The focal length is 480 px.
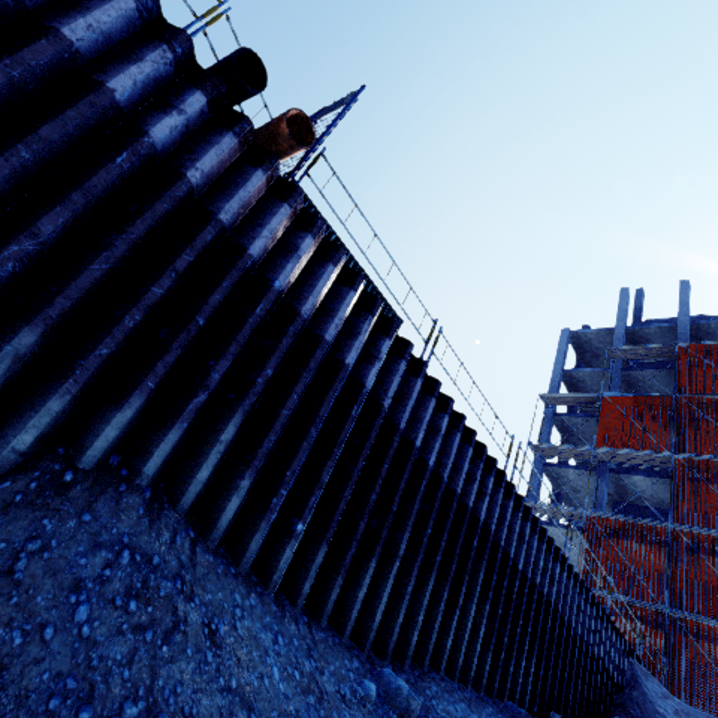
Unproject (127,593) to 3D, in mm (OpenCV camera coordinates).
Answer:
(-1684, 1683, 3598)

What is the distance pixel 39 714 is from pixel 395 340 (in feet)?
18.9

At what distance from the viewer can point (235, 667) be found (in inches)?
158

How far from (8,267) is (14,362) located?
0.74 meters

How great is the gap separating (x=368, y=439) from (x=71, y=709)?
4.35m

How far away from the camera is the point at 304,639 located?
17.4 feet

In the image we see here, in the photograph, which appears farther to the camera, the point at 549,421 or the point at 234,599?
the point at 549,421

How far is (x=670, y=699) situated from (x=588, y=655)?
5.26 m

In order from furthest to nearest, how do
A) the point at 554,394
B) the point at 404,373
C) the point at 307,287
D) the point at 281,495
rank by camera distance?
the point at 554,394
the point at 404,373
the point at 307,287
the point at 281,495

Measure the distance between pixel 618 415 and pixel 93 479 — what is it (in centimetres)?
3184

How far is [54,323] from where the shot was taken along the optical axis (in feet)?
12.6

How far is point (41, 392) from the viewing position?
150 inches

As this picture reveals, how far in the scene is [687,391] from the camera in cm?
3084

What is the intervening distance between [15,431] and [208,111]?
3.68 metres

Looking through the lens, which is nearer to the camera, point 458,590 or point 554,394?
point 458,590

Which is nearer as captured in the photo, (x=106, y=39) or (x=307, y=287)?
(x=106, y=39)

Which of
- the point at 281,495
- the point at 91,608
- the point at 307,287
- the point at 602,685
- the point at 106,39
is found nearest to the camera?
the point at 91,608

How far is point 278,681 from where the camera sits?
439 centimetres

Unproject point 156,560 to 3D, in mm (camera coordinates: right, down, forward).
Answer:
(-1658, 1620, 4018)

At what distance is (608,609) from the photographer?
50.7 ft

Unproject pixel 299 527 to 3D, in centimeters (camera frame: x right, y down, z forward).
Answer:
(-69, 192, 571)

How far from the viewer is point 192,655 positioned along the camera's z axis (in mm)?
3701

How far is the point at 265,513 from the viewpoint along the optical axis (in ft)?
17.6
